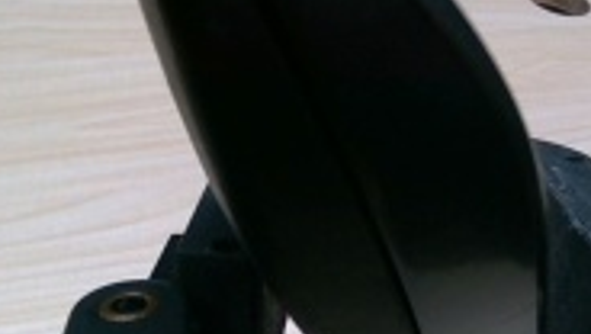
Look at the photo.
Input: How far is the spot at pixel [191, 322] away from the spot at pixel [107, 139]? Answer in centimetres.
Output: 28.2 centimetres
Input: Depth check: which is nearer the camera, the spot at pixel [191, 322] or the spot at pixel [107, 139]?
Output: the spot at pixel [191, 322]
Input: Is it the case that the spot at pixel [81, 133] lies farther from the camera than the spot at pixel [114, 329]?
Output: yes
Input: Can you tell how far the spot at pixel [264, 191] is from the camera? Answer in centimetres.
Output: 6.8 centimetres
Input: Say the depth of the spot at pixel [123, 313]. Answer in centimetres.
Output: 7.7 centimetres
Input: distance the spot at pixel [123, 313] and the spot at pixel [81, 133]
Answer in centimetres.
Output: 28.6 centimetres
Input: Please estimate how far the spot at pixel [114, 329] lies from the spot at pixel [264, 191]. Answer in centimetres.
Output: 2.1 centimetres
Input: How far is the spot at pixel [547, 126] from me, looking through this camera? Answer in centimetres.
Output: 39.3 centimetres
